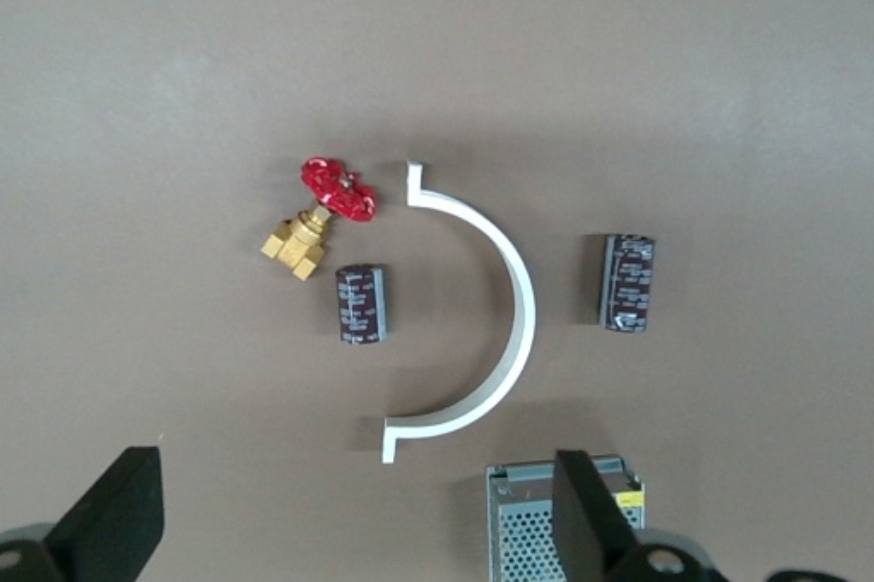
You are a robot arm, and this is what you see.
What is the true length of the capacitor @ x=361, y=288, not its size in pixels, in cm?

approximately 5.0 cm

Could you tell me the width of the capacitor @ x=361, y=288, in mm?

approximately 28 mm

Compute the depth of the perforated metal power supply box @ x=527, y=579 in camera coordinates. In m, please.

approximately 0.445 m

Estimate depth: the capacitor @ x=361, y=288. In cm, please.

approximately 41.5 cm

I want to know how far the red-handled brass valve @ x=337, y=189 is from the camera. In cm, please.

approximately 38.7 cm

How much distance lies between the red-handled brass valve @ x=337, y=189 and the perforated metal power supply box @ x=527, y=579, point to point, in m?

approximately 0.292 m

